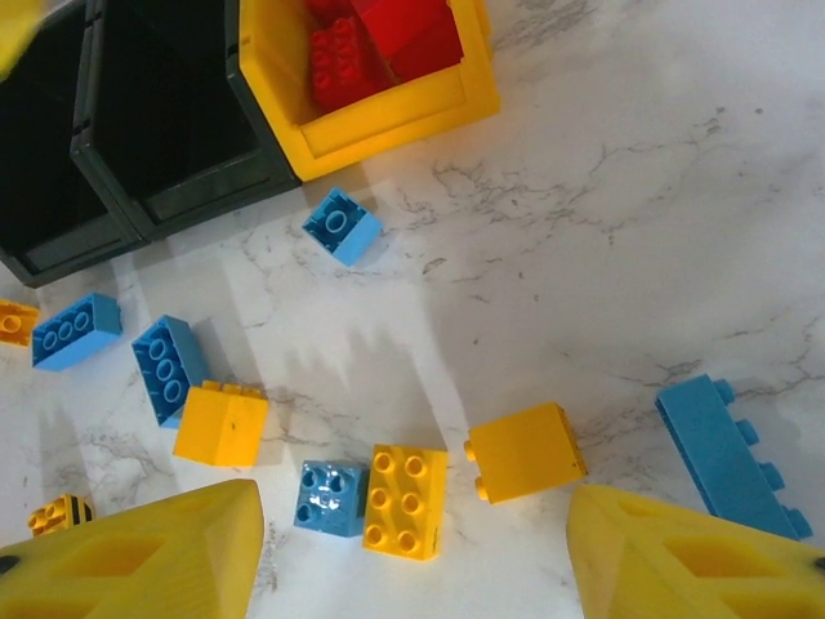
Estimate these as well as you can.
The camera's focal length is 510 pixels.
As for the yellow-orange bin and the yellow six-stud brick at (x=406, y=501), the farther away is the yellow-orange bin.
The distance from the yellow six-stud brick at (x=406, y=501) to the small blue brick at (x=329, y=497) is 4.1 cm.
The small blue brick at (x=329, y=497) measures 3.4 cm across.
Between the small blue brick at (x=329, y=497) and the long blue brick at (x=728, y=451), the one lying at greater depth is the small blue brick.
